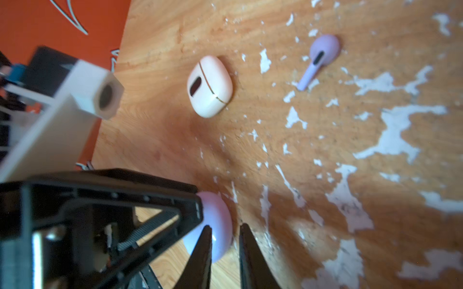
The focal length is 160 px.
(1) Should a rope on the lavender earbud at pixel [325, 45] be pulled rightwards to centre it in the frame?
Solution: no
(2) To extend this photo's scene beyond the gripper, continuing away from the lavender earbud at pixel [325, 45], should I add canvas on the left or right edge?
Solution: left
